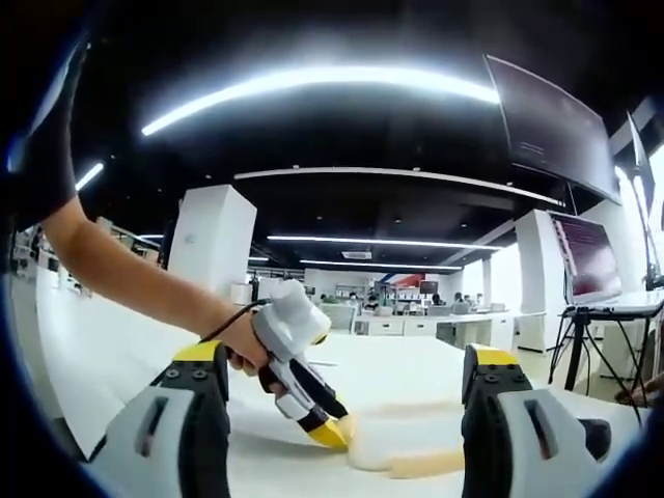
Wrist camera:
<question>Tell me the distance from the viewpoint to pixel column 322, row 93. Use feet. No need to be exact. Reply in plain English.</question>
<answer>6ft.</answer>
<question>Which is nearer to us in this shot, pixel column 394, row 322 or pixel column 244, row 95? Reply in plain English.</question>
<answer>Looks like pixel column 244, row 95.</answer>
<question>At what distance from the camera does pixel column 351, row 230 appear? Use feet. No need to be exact. Reply in plain English.</question>
<answer>16ft, roughly.</answer>
